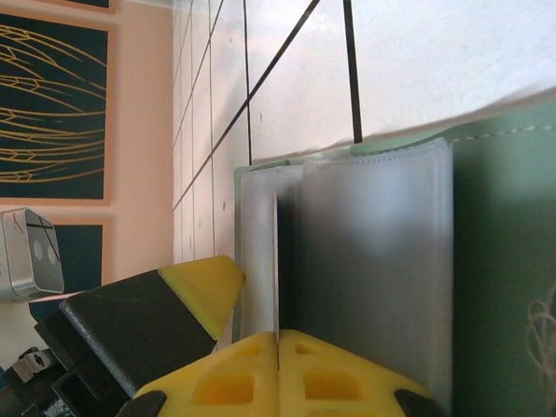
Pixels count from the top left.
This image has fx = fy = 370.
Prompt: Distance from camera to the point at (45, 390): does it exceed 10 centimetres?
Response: yes

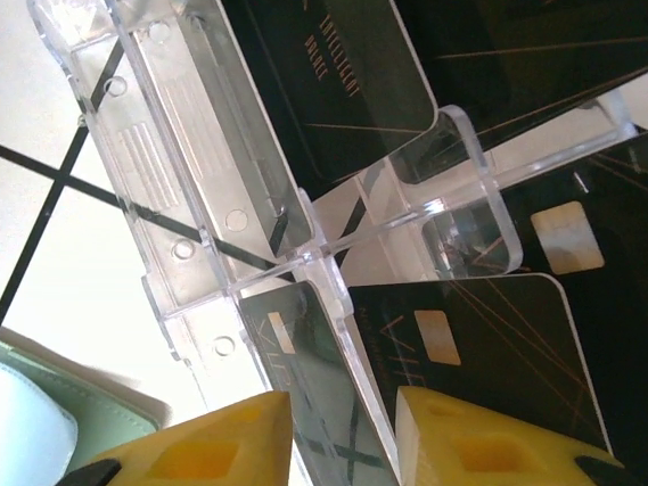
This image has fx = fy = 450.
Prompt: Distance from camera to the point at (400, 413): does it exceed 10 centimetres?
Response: no

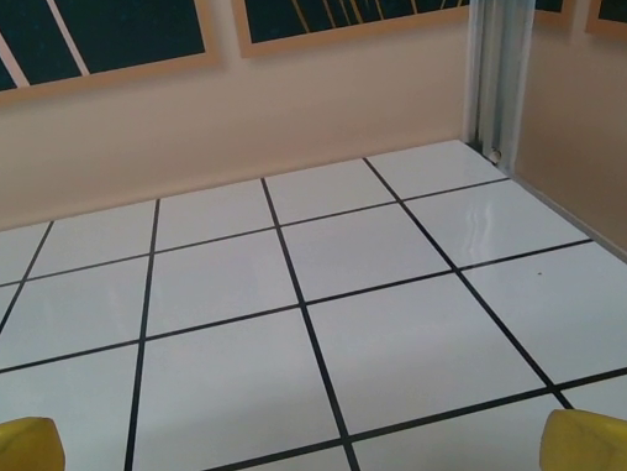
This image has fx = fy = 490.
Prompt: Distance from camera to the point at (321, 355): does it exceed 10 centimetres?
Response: yes

